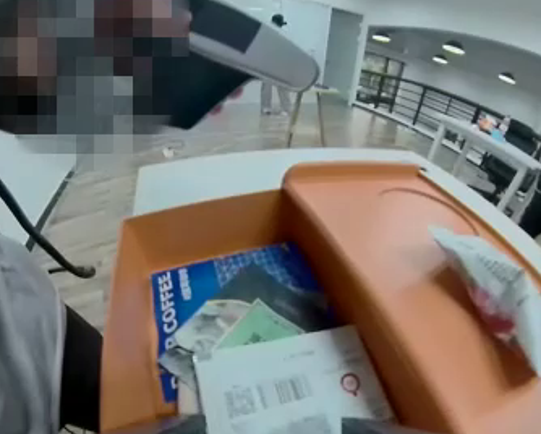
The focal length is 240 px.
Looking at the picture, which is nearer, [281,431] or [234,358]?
[281,431]

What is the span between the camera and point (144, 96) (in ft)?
0.493

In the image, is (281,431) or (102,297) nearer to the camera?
(281,431)

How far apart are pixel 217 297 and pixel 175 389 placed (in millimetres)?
62

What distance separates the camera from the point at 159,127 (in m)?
0.179

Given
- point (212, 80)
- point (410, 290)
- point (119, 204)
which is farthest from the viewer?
point (119, 204)

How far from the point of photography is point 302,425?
0.079 meters

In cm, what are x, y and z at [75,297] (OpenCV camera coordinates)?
(-102.1, 34.2, 103.2)

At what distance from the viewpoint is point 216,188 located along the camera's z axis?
0.330 metres

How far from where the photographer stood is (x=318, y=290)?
0.160 meters

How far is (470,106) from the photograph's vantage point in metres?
3.695

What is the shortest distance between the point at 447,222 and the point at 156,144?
325.1 cm

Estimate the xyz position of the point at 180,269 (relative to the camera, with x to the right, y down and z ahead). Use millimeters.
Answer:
(-69, 37, 178)

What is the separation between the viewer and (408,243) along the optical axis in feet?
0.438

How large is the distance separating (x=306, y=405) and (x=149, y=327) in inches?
4.58

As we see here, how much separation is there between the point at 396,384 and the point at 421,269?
0.202 ft

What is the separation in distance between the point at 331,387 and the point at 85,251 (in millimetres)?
1706

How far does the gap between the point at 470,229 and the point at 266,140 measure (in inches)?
120.82

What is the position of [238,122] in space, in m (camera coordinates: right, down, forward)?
(-0.463, -1.430, 3.777)

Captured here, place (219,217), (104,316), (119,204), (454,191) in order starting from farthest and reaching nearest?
(119,204) → (104,316) → (454,191) → (219,217)

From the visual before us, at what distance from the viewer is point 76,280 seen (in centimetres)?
112.1

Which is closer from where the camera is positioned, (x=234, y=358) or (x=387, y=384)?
(x=387, y=384)

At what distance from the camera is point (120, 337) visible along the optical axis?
0.328ft
